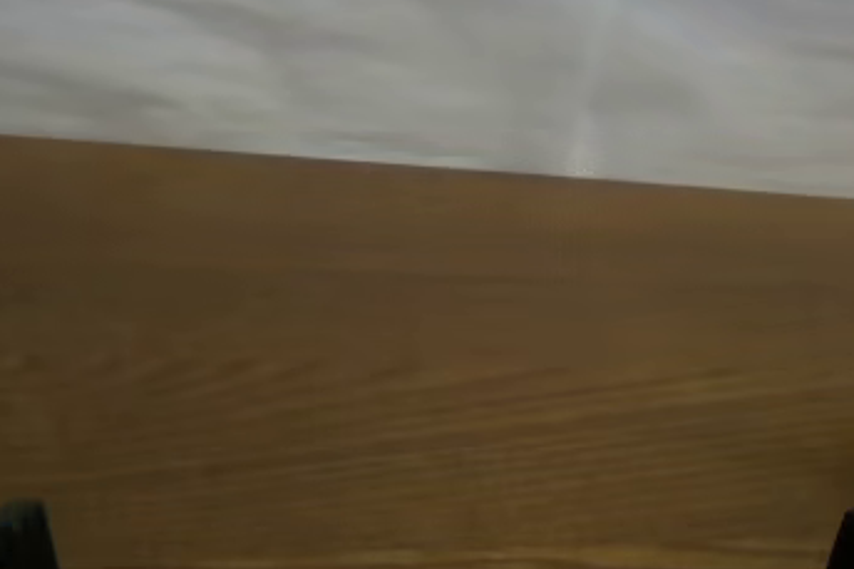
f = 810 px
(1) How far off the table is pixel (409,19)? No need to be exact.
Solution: Approx. 12 cm
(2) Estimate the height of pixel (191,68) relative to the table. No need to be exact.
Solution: Approx. 6 cm
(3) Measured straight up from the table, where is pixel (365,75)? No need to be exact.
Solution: Approx. 7 cm
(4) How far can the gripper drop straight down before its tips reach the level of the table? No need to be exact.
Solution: Approx. 18 cm
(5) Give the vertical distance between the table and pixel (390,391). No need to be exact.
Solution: Approx. 0 cm
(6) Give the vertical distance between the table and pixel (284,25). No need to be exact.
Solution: Approx. 10 cm
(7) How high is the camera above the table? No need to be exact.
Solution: Approx. 25 cm
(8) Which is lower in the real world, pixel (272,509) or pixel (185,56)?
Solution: Pixel (272,509)
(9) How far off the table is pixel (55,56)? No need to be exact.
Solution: Approx. 6 cm
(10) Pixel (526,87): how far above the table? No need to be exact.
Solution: Approx. 7 cm
